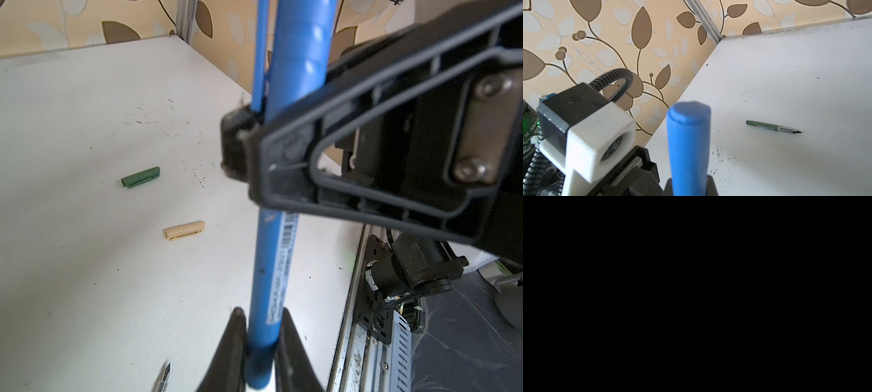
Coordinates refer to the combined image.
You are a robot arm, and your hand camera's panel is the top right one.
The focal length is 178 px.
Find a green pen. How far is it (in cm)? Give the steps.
Pixel: (774, 127)
Endpoints: (745, 122), (801, 132)
Size in pixels = sqrt((801 - 745)^2 + (132 - 122)^2) = 57 px
Real size ≈ 11.9 cm
Distance = focal length * real size / size in pixels = 178 * 11.9 / 57 = 37.2 cm
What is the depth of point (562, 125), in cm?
8.4
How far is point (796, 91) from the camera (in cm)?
41.7
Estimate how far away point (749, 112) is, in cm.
46.4
